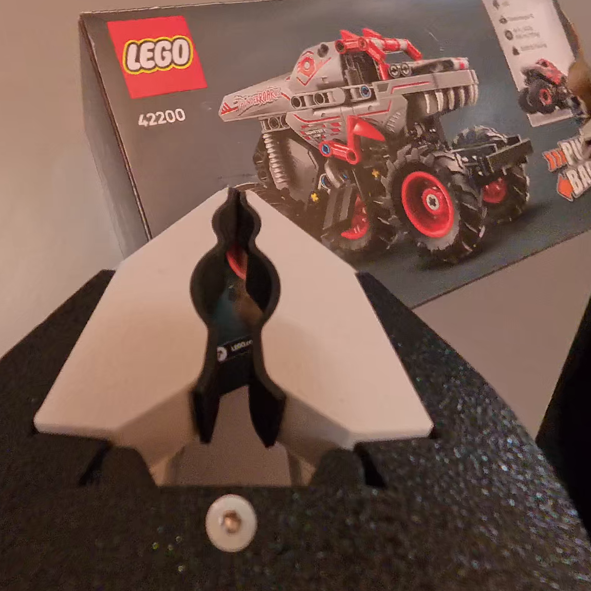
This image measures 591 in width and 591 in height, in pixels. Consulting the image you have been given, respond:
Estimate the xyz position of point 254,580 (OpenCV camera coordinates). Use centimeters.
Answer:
(-0.5, 3.0, 5.0)

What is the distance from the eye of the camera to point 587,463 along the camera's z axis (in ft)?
1.223

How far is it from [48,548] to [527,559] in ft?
0.187

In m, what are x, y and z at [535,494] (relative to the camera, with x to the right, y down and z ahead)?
(0.032, 0.026, 0.067)

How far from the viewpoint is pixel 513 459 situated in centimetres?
7.0

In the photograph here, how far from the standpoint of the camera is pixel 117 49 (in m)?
0.125

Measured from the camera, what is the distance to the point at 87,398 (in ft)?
0.220

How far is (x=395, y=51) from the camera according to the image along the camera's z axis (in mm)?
183

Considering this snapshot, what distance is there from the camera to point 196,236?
0.345 ft

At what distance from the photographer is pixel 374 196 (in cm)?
17.5

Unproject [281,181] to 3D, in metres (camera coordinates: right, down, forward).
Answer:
(-0.007, -0.045, 0.153)

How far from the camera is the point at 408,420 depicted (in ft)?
0.240

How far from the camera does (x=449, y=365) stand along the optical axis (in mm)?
83
